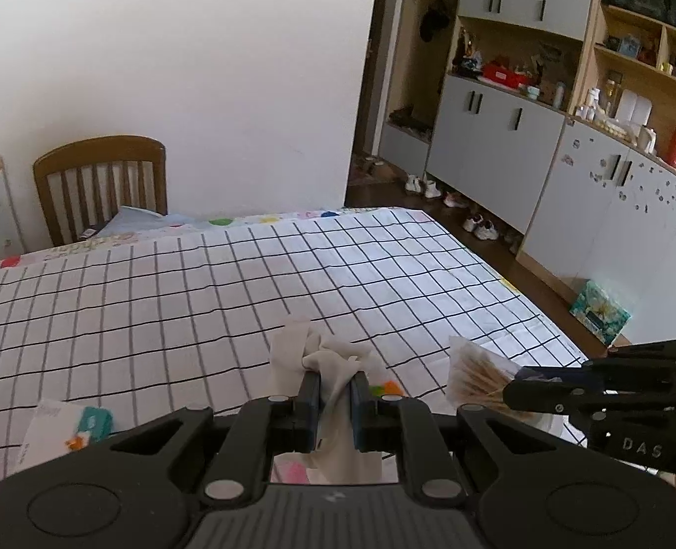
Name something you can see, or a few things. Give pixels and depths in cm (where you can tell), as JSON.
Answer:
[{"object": "small teal-and-white packet", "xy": [68, 425], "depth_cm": 25.1}, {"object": "white cloth bag", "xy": [323, 354]}, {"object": "wooden chair", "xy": [100, 186], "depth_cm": 99.2}, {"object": "checked bed", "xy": [189, 299], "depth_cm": 44.8}]

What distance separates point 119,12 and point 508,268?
2.317 m

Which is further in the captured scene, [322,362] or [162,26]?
[162,26]

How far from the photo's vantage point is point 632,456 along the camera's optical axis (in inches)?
4.29

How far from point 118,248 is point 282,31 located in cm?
95.3

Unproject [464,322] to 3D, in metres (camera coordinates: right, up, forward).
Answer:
(0.173, -0.064, 0.482)

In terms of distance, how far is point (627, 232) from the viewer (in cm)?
149.5

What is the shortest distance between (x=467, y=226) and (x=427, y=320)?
2148 millimetres

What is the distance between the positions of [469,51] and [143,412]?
287.4cm

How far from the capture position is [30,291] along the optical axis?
401 millimetres

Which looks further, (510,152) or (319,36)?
(510,152)

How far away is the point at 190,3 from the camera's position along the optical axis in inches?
33.24

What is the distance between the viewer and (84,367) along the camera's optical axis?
1.088 ft

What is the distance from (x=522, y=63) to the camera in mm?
2029

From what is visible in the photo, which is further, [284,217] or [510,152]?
[510,152]

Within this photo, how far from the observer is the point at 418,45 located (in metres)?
2.738

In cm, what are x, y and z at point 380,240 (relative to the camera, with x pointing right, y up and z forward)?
(7.1, 5.7, 62.3)

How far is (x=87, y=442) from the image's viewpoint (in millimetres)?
245
